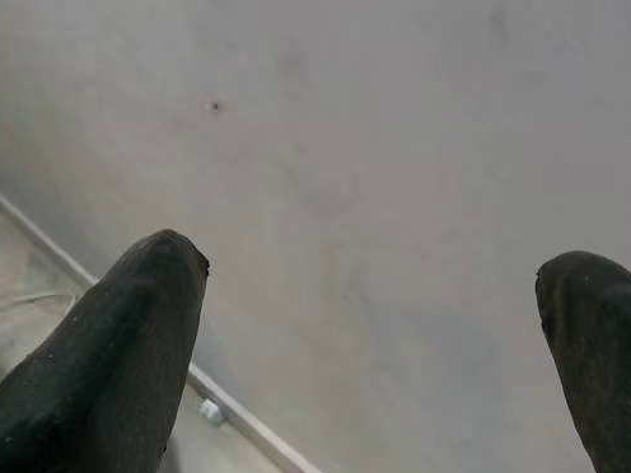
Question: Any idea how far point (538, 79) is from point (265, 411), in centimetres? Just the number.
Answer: 69.9

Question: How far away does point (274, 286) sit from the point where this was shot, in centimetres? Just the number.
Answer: 56.7

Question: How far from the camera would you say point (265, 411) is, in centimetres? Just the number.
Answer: 82.3

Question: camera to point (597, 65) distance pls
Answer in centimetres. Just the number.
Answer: 23.4

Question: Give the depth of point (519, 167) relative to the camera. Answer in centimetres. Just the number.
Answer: 28.7

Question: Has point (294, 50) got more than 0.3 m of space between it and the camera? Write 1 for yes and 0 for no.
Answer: 1

